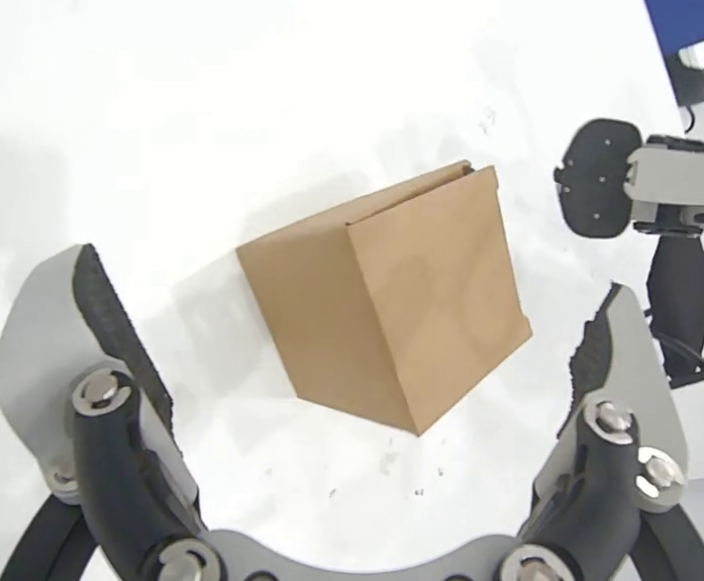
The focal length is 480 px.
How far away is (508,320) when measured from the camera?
0.218 meters

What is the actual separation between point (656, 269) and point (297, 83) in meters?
1.450

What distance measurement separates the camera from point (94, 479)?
66 mm

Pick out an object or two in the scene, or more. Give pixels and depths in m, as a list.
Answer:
- carton [391, 301]: 0.167 m

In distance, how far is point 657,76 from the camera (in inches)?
22.56

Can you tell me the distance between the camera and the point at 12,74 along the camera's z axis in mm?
159

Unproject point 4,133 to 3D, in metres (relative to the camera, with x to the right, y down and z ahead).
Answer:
(-0.120, -0.054, 0.157)

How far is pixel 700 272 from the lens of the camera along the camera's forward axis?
1499 mm

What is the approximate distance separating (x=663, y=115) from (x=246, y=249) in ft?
2.009

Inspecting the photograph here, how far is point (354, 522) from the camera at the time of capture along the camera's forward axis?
0.254 meters

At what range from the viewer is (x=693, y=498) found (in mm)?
452

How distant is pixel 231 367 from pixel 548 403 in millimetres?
275

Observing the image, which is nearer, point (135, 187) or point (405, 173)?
point (135, 187)

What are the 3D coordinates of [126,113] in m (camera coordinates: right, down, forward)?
(-0.090, -0.070, 0.183)

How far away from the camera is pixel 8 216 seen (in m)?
0.158

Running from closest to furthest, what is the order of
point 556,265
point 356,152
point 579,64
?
point 356,152 → point 556,265 → point 579,64

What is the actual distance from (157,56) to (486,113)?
0.235 m

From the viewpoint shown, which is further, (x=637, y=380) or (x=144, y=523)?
(x=637, y=380)
